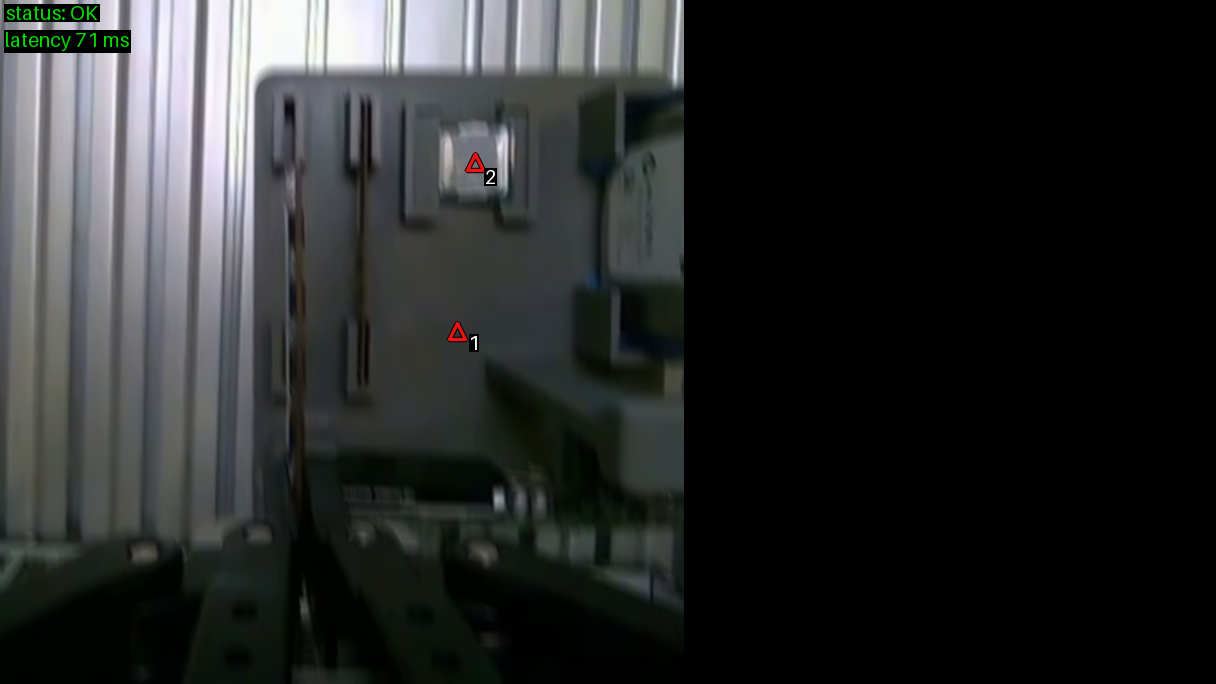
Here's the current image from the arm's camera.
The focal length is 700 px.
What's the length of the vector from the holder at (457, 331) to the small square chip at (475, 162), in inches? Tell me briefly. Roughly 3.3 inches.
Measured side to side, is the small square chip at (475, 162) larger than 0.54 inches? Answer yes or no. Yes
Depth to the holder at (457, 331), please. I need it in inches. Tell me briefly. Around 13.8 inches.
